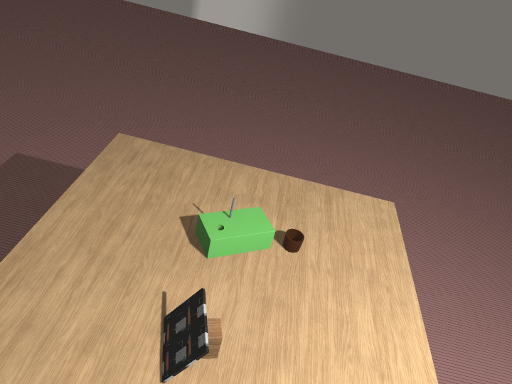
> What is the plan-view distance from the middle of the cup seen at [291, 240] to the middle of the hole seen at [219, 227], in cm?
18.4
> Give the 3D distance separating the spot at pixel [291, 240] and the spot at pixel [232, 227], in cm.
17.1
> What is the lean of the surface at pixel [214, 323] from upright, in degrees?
90
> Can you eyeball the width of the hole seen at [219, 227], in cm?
2.0
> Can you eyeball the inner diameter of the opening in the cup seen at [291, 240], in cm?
4.1
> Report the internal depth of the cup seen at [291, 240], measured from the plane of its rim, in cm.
3.2
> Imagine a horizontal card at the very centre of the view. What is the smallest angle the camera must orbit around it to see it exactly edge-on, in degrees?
35
